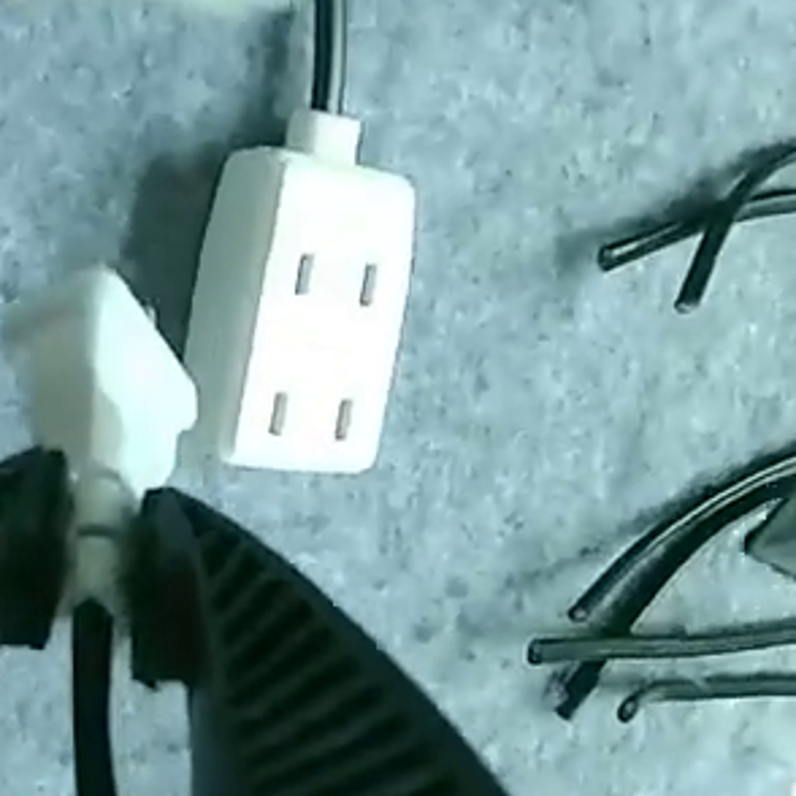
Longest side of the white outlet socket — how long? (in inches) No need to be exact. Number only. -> 2
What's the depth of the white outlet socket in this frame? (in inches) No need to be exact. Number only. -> 7
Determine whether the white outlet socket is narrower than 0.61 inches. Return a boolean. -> false
